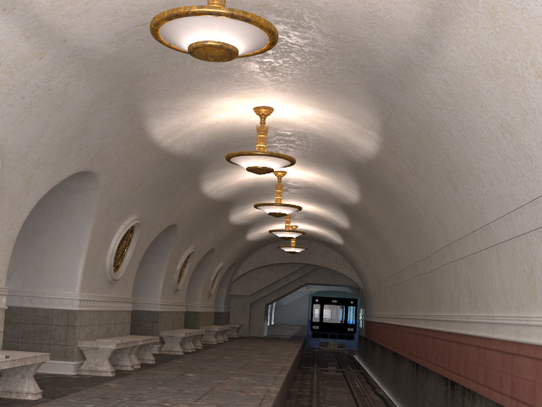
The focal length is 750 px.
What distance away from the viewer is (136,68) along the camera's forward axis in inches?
328

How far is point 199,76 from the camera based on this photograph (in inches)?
362

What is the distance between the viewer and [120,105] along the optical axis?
29.6 feet

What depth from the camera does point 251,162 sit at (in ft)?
34.5

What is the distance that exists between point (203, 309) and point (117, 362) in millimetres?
11368

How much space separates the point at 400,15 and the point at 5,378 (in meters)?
5.66

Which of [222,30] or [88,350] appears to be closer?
[222,30]

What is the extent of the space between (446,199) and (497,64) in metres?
3.93

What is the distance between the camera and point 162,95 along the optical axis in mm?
9433

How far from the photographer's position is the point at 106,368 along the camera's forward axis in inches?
442

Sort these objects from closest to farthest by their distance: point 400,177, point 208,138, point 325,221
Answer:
point 400,177 → point 208,138 → point 325,221

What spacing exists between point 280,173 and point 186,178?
8.15 feet

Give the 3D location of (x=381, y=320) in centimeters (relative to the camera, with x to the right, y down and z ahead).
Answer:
(332, 351, 2244)

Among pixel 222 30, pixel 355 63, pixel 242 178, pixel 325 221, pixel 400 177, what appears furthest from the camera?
pixel 325 221

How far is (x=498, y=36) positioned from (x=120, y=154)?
6251 mm

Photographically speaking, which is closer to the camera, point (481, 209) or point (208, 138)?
point (481, 209)

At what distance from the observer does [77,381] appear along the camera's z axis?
10.3m

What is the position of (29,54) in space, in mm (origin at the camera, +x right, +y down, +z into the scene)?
(-2176, -1336, 6781)

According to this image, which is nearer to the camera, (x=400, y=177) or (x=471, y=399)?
(x=471, y=399)

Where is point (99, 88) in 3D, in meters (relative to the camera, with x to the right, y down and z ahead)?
(-1.89, -1.26, 8.29)

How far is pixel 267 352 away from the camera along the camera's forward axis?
20177mm

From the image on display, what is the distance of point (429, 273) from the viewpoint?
41.8 ft

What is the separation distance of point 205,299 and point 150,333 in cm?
693
